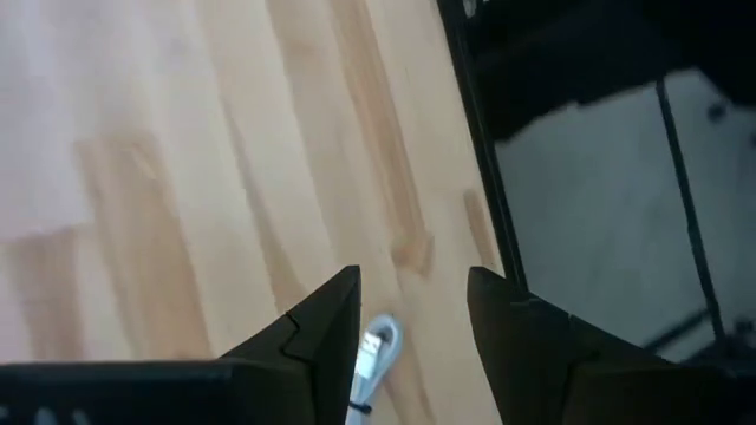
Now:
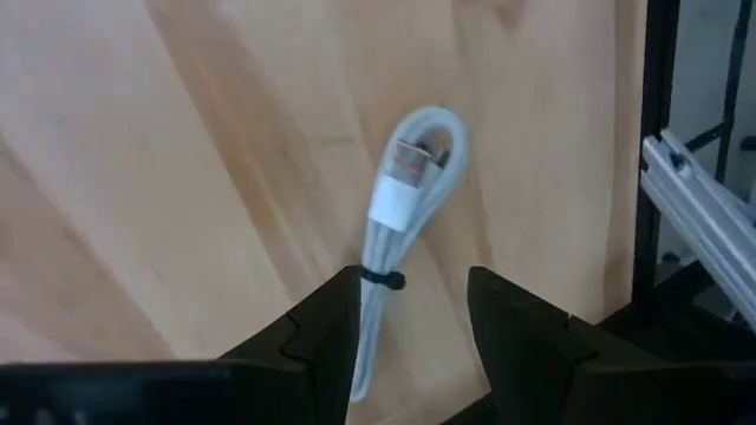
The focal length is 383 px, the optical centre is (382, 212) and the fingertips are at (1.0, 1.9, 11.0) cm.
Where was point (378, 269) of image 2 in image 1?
[357, 402]
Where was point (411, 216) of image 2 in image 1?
[374, 369]
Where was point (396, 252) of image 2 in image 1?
[367, 390]
